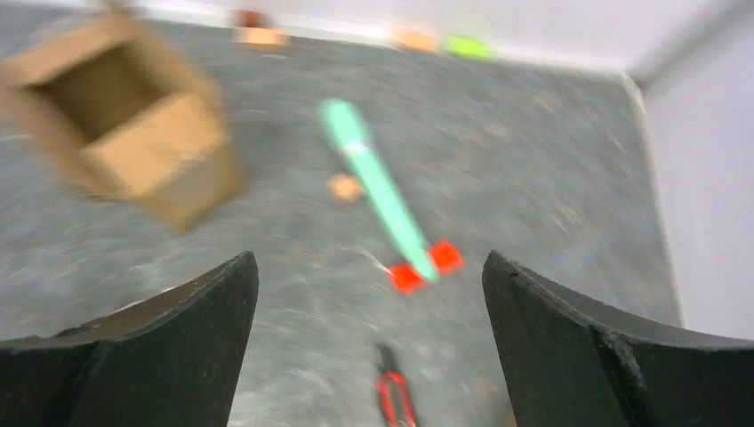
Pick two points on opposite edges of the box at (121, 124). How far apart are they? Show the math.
Physical span ≈ 13.0 cm
Edge pixels: (62, 177), (190, 65)
Span in pixels = √((190 − 62)² + (177 − 65)²) = 170 px
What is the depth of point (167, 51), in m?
0.32
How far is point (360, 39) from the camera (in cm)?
53.9
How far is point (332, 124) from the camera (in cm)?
45.2
